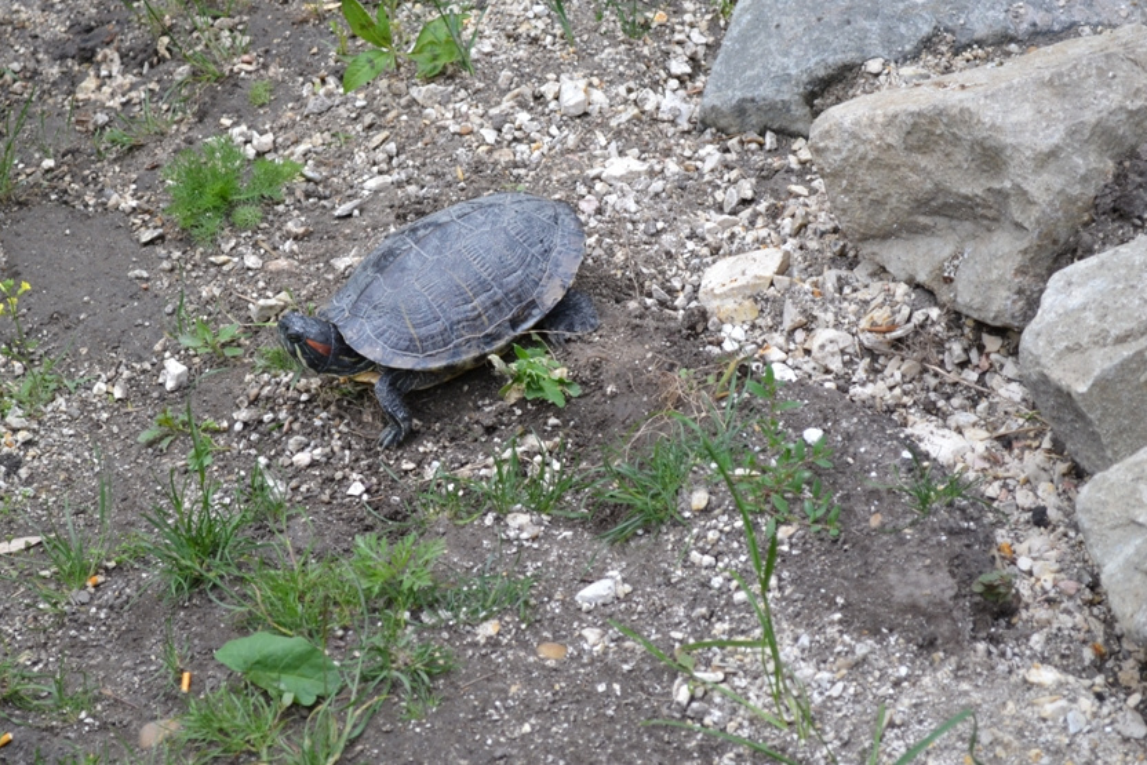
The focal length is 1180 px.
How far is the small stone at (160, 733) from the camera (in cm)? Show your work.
Edges: (138, 741), (180, 723)
Actual size ≈ 12.5 cm
Size in pixels = √((180 − 138)² + (741 − 723)²) = 46 px
Depth = focal length × actual size ÷ size in pixels = 1180 × 12.5 ÷ 46 = 320.7 cm
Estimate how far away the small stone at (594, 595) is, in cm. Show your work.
Edges: (574, 598), (618, 586)
Actual size ≈ 12.9 cm
Size in pixels = √((618 − 574)² + (598 − 586)²) = 46 px
Depth = focal length × actual size ÷ size in pixels = 1180 × 12.9 ÷ 46 = 330.9 cm
